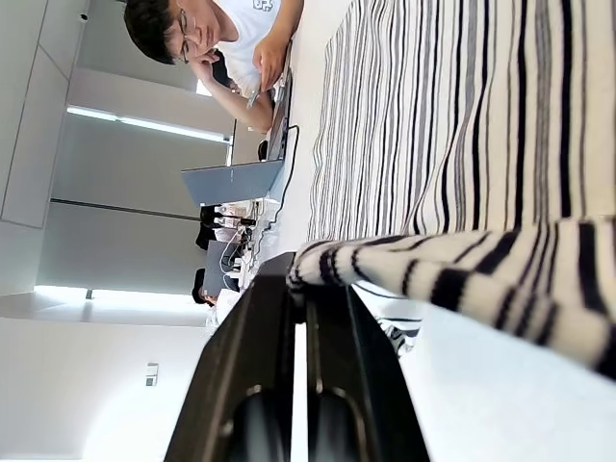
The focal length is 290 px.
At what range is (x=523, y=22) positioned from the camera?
124 mm

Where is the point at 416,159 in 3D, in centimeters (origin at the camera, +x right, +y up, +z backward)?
(6.9, 5.8, -19.1)

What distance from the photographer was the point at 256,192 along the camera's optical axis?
0.82 meters

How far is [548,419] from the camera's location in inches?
3.75

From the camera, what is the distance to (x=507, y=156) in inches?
4.93

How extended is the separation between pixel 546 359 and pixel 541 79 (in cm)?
10.6

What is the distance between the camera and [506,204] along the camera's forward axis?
0.404 feet

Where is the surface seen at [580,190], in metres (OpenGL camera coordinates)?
(0.091, 0.019, -0.097)

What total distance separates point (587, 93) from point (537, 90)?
0.070ft

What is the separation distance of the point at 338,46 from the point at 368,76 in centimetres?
15.5

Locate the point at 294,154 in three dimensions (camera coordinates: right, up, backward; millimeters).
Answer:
(-32, 184, -578)

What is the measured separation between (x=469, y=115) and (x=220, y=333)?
0.16m

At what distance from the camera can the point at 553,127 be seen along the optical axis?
0.11m

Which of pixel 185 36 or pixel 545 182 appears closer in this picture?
pixel 545 182

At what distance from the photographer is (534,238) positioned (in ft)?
0.35

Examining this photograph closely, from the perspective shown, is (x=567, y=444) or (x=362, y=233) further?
(x=362, y=233)

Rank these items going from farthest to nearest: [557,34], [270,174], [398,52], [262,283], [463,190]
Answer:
[270,174], [398,52], [463,190], [557,34], [262,283]

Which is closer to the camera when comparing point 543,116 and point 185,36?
point 543,116

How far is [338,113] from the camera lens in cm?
35.5

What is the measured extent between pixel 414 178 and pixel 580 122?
0.309 feet

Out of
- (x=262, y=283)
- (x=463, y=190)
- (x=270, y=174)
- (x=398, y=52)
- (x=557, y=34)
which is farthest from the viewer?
(x=270, y=174)

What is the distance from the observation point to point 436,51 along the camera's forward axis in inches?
7.17

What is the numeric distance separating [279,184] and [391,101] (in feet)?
1.61
